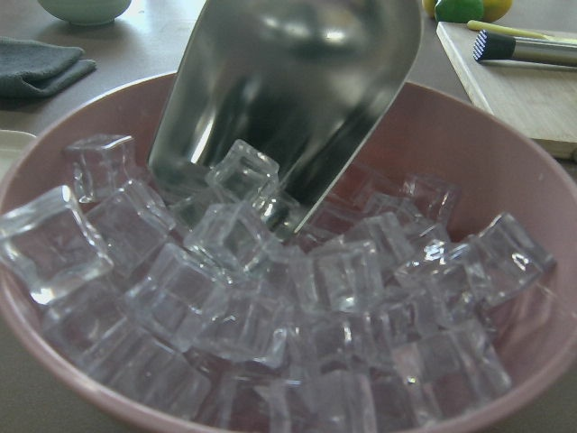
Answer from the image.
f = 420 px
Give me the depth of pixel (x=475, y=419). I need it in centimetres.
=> 8.5 centimetres
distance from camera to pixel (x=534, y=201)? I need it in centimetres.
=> 16.5 centimetres
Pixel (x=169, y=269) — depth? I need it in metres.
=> 0.127 metres
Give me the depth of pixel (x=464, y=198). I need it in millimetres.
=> 204 millimetres
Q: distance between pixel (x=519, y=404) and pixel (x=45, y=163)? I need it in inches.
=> 6.7 inches
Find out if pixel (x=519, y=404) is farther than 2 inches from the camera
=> yes
